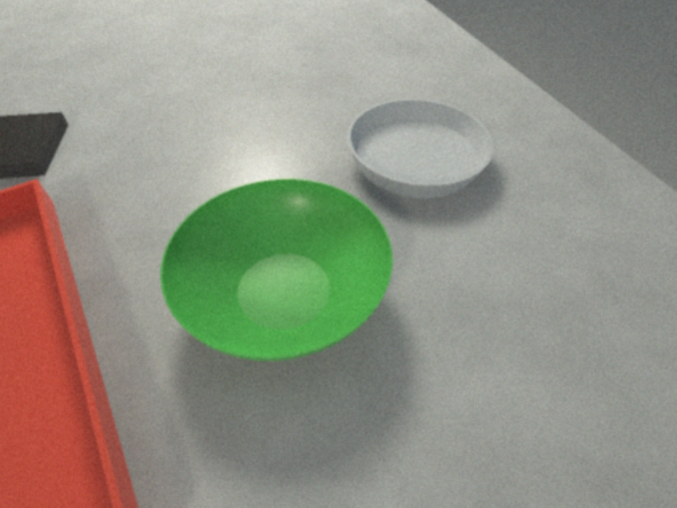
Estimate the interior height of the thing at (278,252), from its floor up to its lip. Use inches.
1.4 inches
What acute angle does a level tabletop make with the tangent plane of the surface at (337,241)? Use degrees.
38°
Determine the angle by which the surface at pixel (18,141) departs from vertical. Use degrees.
90°
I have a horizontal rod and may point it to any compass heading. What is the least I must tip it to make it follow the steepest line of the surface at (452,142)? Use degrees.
0°
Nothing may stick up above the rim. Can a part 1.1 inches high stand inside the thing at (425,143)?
no
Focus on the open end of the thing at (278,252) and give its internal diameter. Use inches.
5.0 inches
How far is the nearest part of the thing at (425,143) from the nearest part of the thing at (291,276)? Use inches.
1.9 inches
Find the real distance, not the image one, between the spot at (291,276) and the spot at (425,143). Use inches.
6.8 inches
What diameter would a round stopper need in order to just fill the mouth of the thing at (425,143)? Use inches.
4.4 inches
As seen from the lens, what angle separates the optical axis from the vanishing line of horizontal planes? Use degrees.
50°
